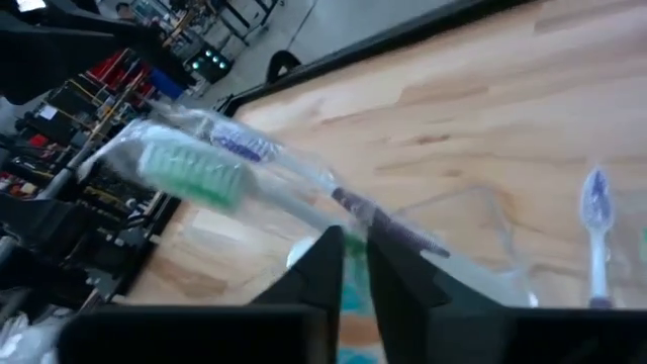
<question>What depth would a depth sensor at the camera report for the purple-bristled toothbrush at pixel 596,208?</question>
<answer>~17.3cm</answer>
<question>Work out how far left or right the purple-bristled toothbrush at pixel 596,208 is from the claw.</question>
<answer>13.5cm to the right</answer>
